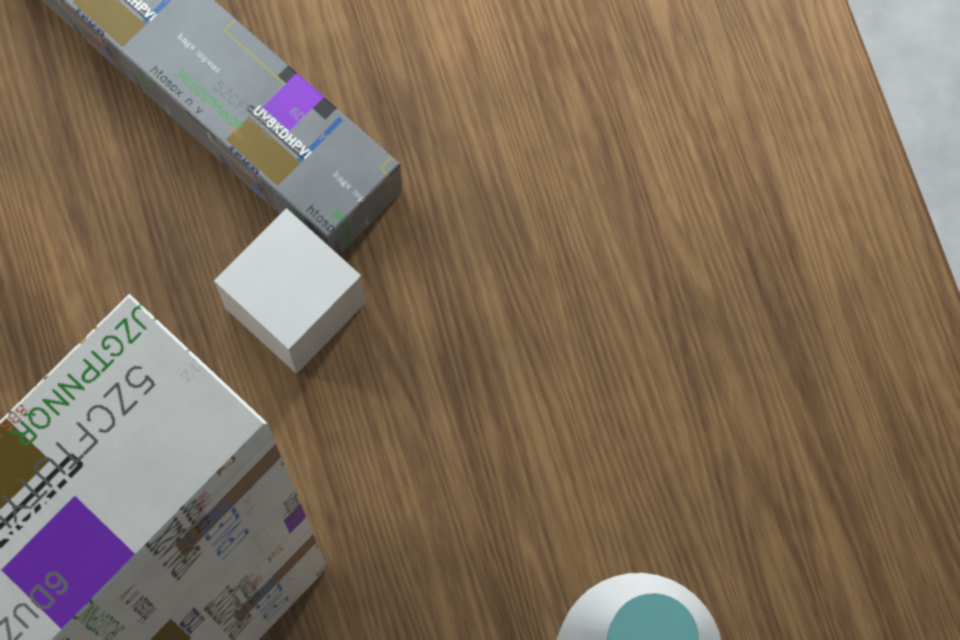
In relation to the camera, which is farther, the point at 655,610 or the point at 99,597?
the point at 655,610

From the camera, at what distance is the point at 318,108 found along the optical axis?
0.907m

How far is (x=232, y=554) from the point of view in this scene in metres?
0.711

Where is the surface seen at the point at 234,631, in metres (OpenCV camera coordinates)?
(-0.096, 0.122, 0.823)

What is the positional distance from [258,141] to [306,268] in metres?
0.063

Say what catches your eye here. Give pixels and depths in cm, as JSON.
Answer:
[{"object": "cube", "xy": [291, 290], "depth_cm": 87.9}]

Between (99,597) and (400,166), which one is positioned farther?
(400,166)

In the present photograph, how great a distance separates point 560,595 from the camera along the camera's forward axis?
89.1cm

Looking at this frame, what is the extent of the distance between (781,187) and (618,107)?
3.20 inches

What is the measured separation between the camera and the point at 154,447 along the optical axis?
61.2 centimetres

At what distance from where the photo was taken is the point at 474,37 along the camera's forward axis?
37.64 inches

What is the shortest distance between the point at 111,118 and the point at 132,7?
5.5 centimetres

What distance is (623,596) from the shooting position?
738 millimetres

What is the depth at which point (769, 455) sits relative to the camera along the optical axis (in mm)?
907

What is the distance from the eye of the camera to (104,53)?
945 mm

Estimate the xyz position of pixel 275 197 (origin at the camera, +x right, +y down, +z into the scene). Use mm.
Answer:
(-88, -53, 909)

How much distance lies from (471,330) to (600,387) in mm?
62
